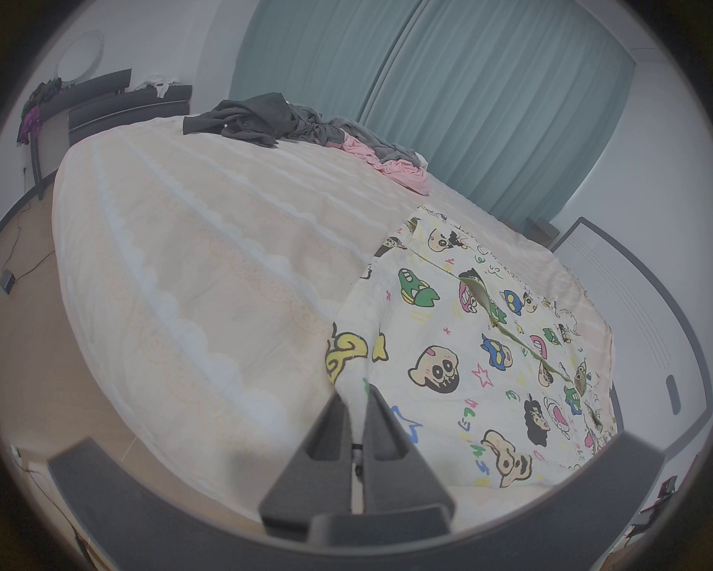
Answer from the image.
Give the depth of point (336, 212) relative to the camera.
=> I'd estimate 24 cm.
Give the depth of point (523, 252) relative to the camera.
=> I'd estimate 60 cm.
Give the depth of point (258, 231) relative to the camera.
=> I'd estimate 16 cm.
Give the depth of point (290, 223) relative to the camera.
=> I'd estimate 18 cm.
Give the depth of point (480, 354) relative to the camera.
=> I'd estimate 16 cm.
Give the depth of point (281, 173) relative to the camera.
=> I'd estimate 26 cm.
